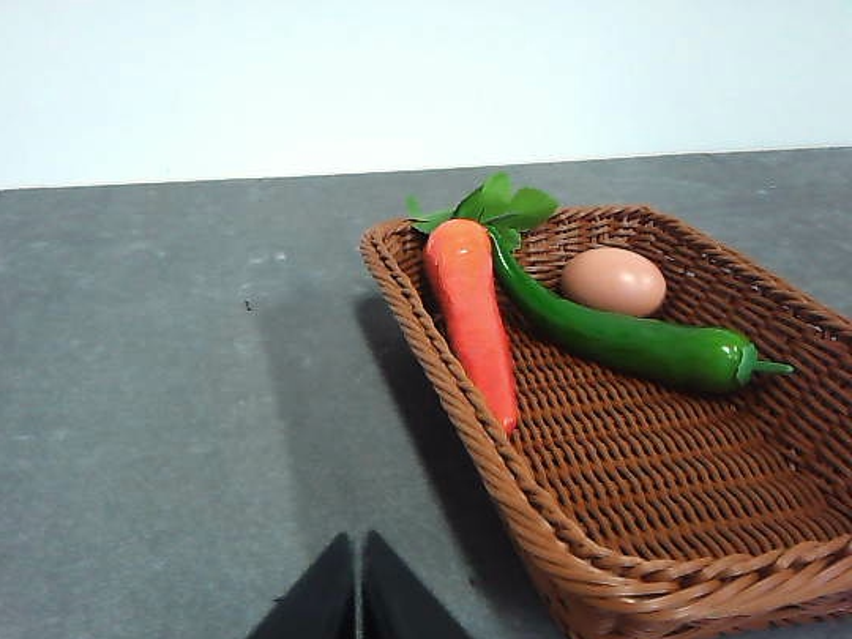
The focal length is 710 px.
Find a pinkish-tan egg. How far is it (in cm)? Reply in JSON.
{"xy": [616, 280], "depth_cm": 40.6}
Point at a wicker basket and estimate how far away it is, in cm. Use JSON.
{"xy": [674, 519], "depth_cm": 28.9}
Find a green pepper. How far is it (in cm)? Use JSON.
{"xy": [699, 358], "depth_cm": 34.1}
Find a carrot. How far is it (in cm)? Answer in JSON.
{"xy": [458, 253], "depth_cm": 38.3}
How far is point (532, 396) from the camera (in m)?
0.363
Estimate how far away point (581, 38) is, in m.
0.714
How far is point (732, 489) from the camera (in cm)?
30.5
